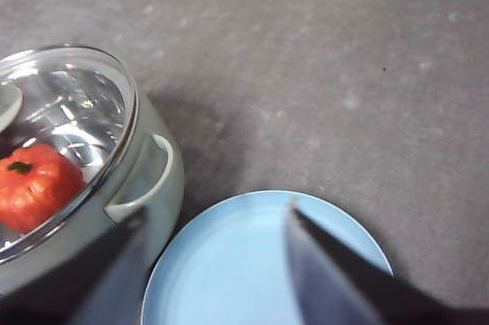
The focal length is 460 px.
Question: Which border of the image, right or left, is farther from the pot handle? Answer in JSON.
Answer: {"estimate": "right"}

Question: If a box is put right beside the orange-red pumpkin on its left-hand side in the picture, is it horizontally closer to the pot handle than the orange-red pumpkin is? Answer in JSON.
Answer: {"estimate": "no"}

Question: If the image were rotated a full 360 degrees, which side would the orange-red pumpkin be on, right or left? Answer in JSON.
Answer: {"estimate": "left"}

